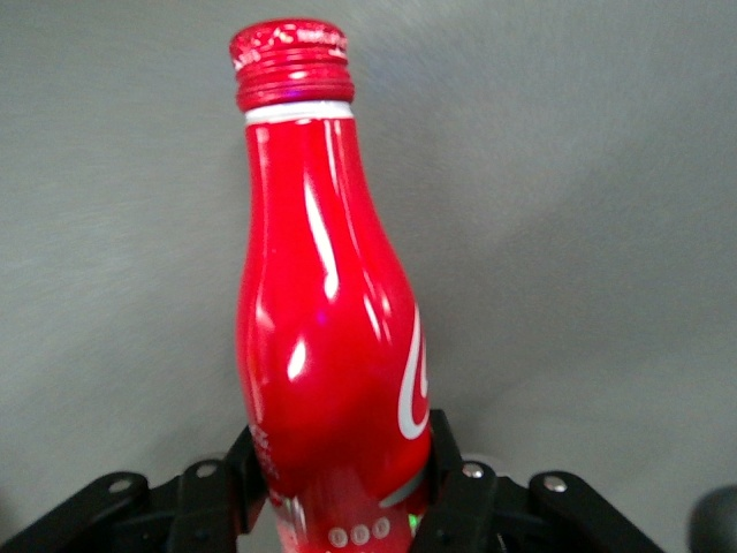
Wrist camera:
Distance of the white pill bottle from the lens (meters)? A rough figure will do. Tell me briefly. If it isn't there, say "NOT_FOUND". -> NOT_FOUND
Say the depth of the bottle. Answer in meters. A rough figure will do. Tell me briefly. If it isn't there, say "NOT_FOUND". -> It's roughly 0.10 m from the lens.
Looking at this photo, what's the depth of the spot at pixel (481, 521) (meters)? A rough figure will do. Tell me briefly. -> It's about 0.08 m away.
